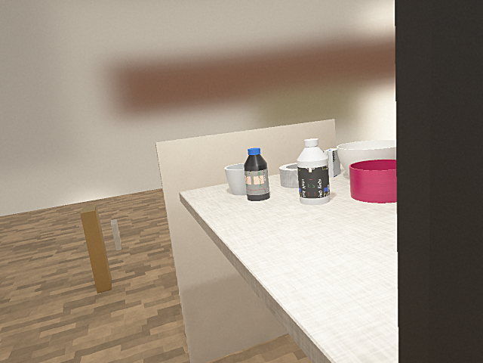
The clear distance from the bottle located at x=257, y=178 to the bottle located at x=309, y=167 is 8.1 centimeters.
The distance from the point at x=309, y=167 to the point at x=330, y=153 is 26.8 centimeters.
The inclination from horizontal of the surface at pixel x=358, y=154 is 85°.
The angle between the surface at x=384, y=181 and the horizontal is 90°.
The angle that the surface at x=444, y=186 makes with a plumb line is 0°.
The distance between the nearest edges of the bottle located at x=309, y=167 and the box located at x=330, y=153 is 19.9 centimeters.
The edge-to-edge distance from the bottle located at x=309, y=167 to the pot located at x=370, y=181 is 4.7 centimeters.
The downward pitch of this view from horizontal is 12°.
